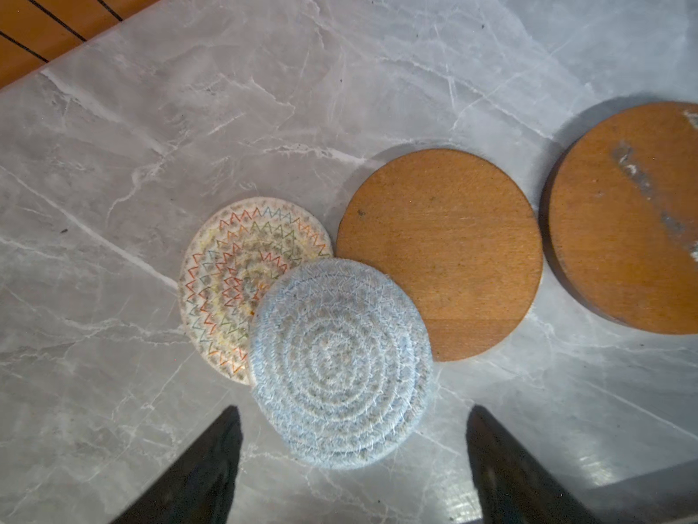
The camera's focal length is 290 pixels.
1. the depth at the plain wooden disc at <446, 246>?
roughly 158 millimeters
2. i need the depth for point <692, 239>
roughly 139 millimeters
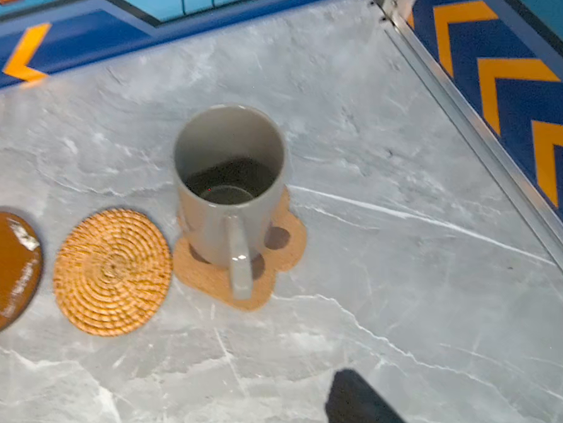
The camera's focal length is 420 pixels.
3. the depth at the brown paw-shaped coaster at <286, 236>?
roughly 397 millimeters
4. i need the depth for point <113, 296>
roughly 355 millimeters
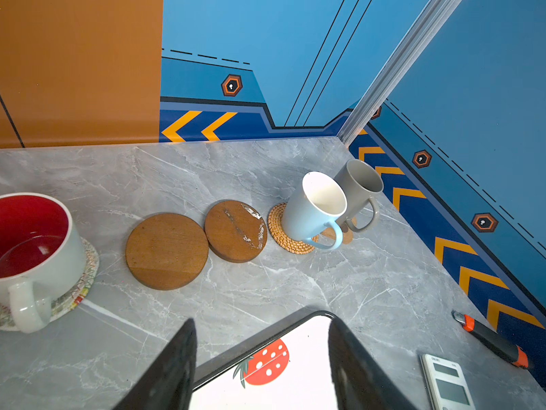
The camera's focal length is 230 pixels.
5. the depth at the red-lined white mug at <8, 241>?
roughly 238 millimeters
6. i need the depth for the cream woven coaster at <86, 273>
roughly 271 millimeters
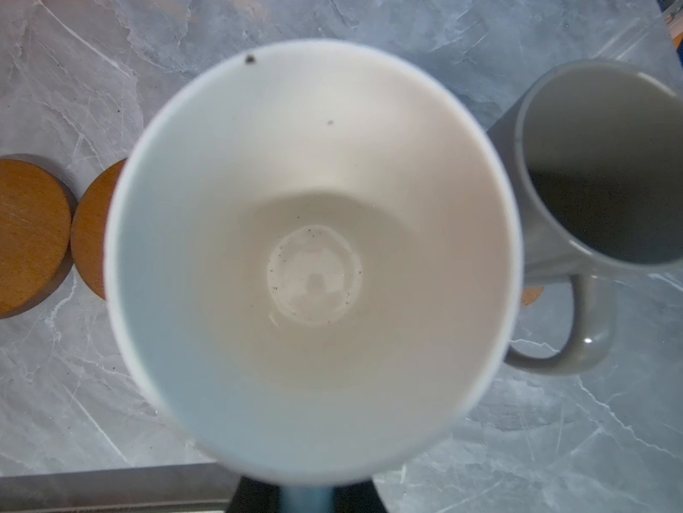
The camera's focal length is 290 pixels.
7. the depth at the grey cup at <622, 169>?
roughly 143 millimeters
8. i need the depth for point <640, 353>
roughly 238 millimeters
